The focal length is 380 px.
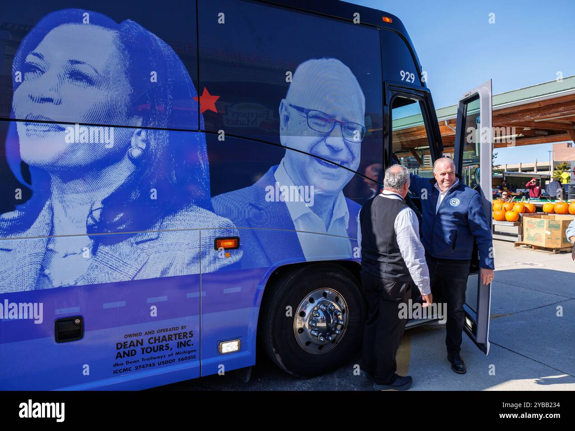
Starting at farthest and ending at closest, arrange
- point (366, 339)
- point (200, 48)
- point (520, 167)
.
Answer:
1. point (520, 167)
2. point (366, 339)
3. point (200, 48)

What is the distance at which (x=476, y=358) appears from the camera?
417 cm

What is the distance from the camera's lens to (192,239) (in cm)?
299

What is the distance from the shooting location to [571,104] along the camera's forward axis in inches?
445

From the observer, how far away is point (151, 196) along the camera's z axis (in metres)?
2.85

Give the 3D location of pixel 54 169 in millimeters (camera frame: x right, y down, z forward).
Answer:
(-1587, -314, 2587)

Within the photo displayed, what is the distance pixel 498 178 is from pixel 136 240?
54.1 m

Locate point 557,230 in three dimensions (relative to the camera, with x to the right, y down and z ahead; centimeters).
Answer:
(689, 38, 964)

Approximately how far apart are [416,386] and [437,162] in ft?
7.21

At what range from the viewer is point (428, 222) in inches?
157

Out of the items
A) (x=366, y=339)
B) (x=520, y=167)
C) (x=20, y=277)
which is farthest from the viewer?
(x=520, y=167)

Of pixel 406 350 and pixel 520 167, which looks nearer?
pixel 406 350

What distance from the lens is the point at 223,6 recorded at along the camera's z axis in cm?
316

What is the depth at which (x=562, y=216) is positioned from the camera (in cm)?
968

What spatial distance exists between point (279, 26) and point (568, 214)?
39.5ft

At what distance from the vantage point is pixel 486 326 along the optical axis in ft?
12.5

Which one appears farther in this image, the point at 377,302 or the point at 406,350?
the point at 406,350

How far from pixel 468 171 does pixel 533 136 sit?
1528 centimetres

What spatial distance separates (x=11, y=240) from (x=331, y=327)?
106 inches

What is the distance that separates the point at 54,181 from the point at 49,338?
1.08 m

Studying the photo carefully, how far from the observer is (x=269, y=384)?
11.9 feet

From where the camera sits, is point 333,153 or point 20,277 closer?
point 20,277

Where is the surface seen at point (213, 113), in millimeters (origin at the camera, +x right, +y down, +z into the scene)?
(-603, -828, 3074)
